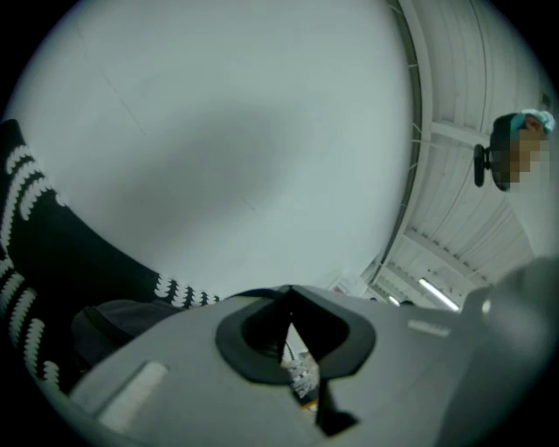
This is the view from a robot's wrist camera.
Input: Compare the depth of the spot at pixel x=203, y=186 and the spot at pixel x=294, y=154; which is closer to the camera?
[a] the spot at pixel x=203, y=186 [b] the spot at pixel x=294, y=154
Output: [a]
Input: Of the spot at pixel x=386, y=140 and the spot at pixel x=310, y=154, is the latter farther from the camera?
[a] No [b] Yes
Output: [a]
Input: Which sits in front relative to the camera, the spot at pixel x=349, y=184 or the spot at pixel x=232, y=268?
[a] the spot at pixel x=349, y=184 [b] the spot at pixel x=232, y=268
Output: [b]
Input: Along the viewing direction, how far away is the spot at pixel x=334, y=104?
[a] 0.09 m [b] 0.19 m [c] 0.04 m [d] 0.43 m
Output: [d]
